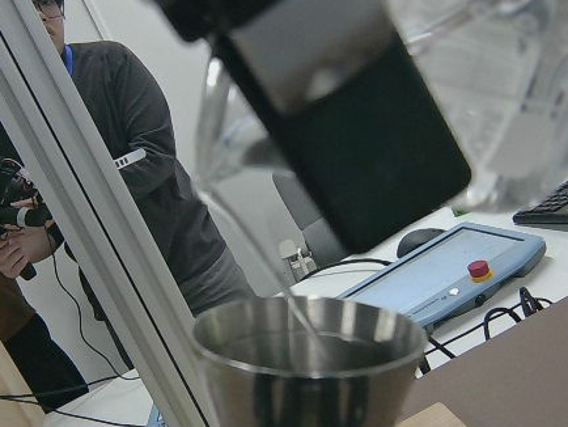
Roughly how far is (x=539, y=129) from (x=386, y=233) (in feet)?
0.201

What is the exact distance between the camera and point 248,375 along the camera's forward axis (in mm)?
124

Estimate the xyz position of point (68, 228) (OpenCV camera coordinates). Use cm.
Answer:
(-17.3, 1.2, 48.1)

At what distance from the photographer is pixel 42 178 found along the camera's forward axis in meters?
0.471

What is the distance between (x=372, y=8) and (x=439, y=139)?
3.3 cm

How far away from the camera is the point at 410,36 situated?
16.1 centimetres

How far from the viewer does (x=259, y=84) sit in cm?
12.2

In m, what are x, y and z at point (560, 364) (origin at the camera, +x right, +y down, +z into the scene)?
(0.239, 0.131, 0.537)

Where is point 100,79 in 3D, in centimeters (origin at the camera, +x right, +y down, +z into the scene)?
(-41.7, -30.4, 136.8)

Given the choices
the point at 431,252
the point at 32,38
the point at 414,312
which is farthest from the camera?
the point at 431,252

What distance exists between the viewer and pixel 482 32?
162 mm

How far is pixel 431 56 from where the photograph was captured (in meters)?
0.163

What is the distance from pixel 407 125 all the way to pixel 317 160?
2.1cm

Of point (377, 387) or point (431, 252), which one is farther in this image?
point (431, 252)

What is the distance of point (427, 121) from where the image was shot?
0.444ft

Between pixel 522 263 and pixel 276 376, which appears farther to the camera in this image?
pixel 522 263

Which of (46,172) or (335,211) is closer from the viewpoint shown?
(335,211)

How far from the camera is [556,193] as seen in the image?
1095 mm

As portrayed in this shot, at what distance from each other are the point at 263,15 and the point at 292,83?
0.014m

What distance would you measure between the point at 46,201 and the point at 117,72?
979mm

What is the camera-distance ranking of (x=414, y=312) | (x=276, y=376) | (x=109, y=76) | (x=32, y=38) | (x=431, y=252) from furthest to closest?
(x=109, y=76) > (x=431, y=252) > (x=414, y=312) > (x=32, y=38) > (x=276, y=376)

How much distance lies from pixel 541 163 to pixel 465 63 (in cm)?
3.7

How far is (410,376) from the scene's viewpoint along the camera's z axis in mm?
135
